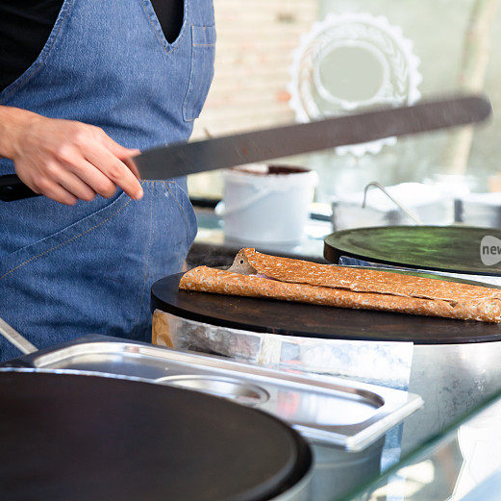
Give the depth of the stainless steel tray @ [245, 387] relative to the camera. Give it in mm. 1104mm
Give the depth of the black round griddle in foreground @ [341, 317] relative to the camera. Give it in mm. 1259mm
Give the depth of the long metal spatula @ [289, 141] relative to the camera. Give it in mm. 1171mm
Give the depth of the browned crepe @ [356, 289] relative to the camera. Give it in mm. 1301mm
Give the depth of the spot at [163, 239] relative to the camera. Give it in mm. 1603mm
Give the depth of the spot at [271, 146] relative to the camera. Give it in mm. 1173mm
